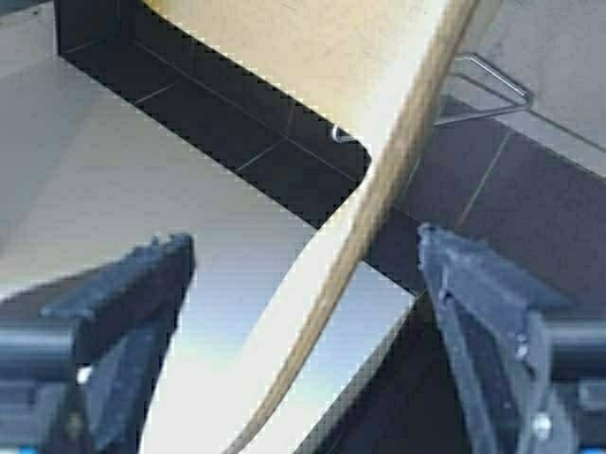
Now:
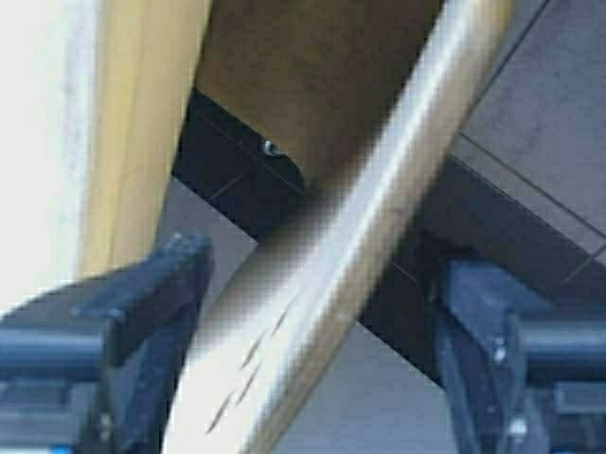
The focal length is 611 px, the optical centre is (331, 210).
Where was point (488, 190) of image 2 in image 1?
[566, 174]
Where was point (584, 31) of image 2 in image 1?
out of view
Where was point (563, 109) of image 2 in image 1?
out of view
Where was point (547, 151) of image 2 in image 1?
out of view
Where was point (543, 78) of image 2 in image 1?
out of view
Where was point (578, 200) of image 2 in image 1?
out of view
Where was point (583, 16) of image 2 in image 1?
out of view
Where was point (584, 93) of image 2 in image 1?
out of view
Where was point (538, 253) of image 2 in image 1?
out of view
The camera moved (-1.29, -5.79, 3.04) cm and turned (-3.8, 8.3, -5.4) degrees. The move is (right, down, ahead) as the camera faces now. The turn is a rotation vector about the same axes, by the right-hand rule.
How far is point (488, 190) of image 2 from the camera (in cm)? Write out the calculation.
In image 1: (566, 174)
Lens distortion: small
Without the rotation = (566, 174) rotated by (3.8, -8.3, 5.4) degrees = (474, 153)
Shift in y = 153 - 190 = -37 px
Pixels from centre = 153 - 210 = -57 px
Depth = (focal length · move down - pixels from centre · move ahead) / shift = (611 · (-5.79) - (-57) · 3.04) / (-37) = (-3537.69 - (-173.28)) / (-37) = -3364.41 / (-37) = 90.9 cm
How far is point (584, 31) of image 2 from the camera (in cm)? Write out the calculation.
In image 1: out of view, so can't triangulate
Estimated depth ≈ 75.1 cm
